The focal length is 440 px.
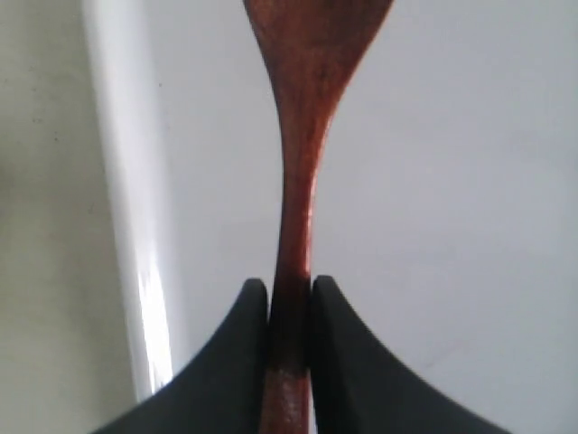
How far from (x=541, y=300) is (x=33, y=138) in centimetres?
20.1

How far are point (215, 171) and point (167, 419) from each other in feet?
0.384

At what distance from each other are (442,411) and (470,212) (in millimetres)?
111

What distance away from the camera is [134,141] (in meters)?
0.169

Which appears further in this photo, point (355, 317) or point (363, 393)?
point (355, 317)

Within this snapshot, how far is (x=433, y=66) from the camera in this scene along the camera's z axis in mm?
157

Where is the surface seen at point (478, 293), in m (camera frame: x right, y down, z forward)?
(0.071, 0.035, 0.166)

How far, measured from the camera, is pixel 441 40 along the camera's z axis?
0.156 metres

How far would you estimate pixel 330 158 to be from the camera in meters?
0.165

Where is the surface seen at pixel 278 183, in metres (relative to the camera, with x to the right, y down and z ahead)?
(-0.003, -0.006, 0.168)

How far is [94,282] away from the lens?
0.594 ft

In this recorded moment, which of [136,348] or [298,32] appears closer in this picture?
[298,32]

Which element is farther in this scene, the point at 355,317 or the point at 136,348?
the point at 136,348

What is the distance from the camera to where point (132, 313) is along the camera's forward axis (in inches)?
6.99

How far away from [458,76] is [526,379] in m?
0.115

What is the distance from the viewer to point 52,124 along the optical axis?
0.174 m

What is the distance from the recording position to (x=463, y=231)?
0.164 meters
